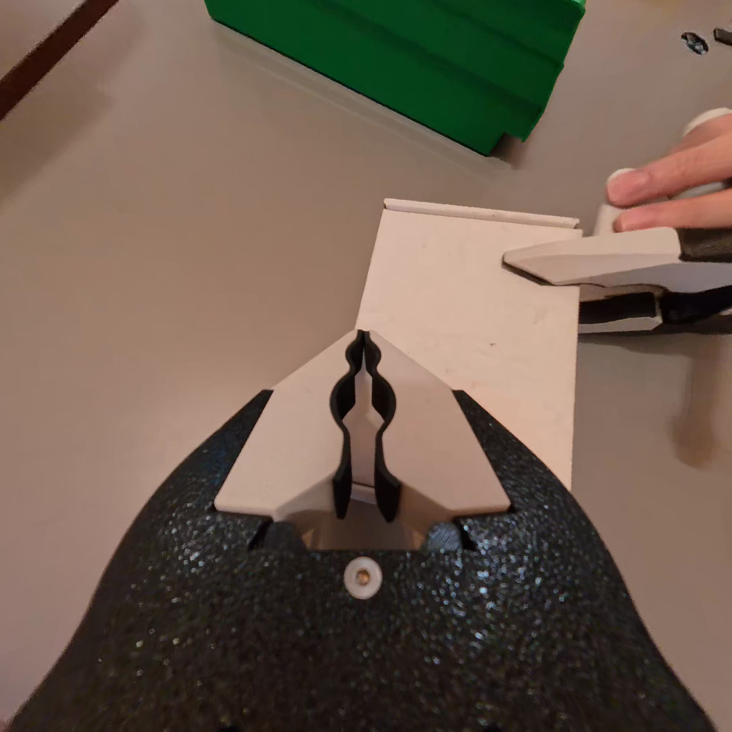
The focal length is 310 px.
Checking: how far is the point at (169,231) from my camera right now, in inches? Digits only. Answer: 8.3
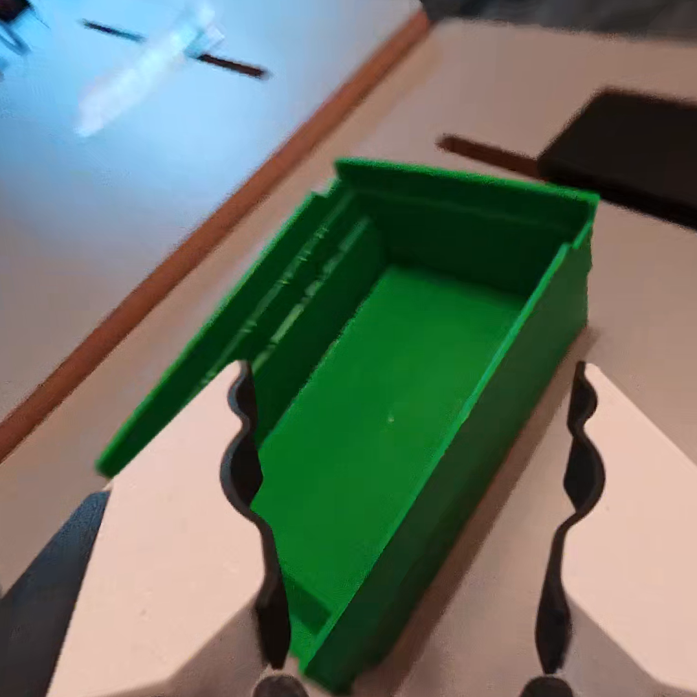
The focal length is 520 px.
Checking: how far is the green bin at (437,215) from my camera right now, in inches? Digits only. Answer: 15.3
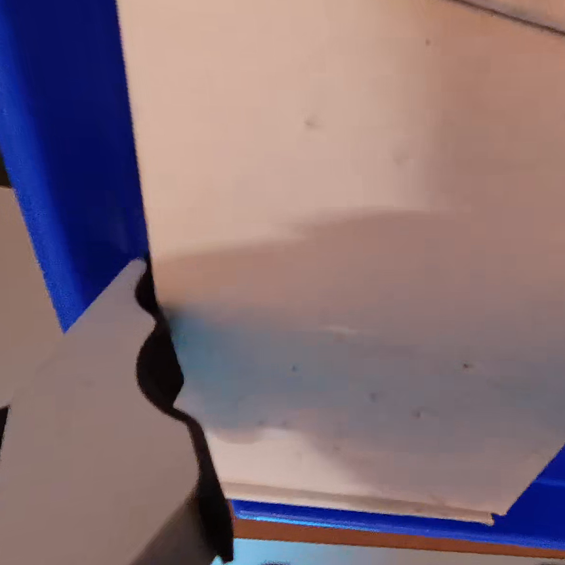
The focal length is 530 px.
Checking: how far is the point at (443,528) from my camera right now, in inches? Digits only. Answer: 7.6
